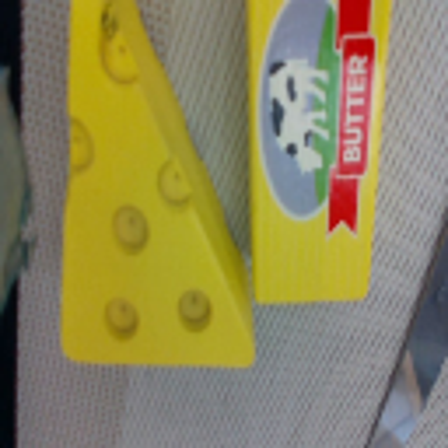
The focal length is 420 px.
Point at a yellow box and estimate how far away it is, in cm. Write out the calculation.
Position in the image: (316, 68)
Edges: (253, 152), (379, 152)
Size in the image = 379 - 253 = 126 px
True size ~ 3.3 cm
Depth = focal length * true size / size in the image = 420 * 3.3 / 126 = 11.0 cm
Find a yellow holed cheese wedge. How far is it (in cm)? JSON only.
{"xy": [155, 274], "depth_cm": 11.0}
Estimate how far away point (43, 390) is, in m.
0.145
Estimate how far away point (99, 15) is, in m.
0.093
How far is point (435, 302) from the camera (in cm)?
14.2
